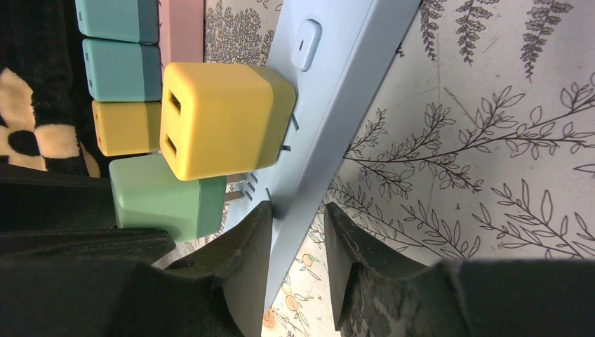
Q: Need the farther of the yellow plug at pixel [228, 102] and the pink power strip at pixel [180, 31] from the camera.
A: The pink power strip.
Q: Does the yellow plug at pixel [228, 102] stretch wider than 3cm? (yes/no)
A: Yes.
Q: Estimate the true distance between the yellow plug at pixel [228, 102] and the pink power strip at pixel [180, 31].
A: 14.8cm.
